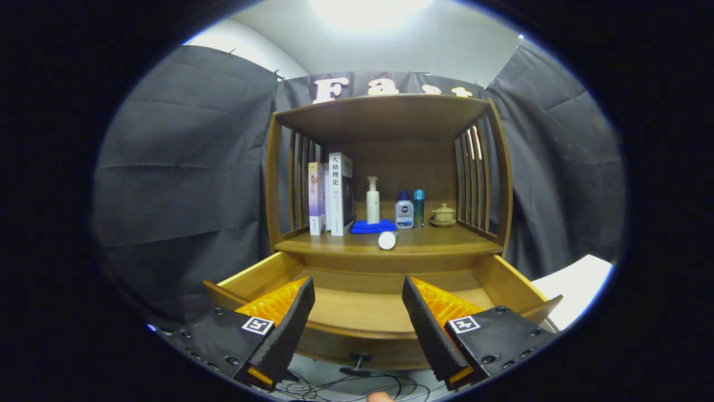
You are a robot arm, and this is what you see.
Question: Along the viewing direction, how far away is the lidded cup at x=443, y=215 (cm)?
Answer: 56.8 centimetres

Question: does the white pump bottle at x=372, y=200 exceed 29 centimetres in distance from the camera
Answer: yes

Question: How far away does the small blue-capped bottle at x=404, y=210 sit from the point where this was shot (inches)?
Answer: 22.6 inches

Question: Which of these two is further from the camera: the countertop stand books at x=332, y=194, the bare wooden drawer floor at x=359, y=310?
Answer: the countertop stand books

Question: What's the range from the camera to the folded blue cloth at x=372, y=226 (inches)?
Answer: 21.5 inches

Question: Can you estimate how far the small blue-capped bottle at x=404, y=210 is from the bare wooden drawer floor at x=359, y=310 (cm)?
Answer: 37.5 centimetres

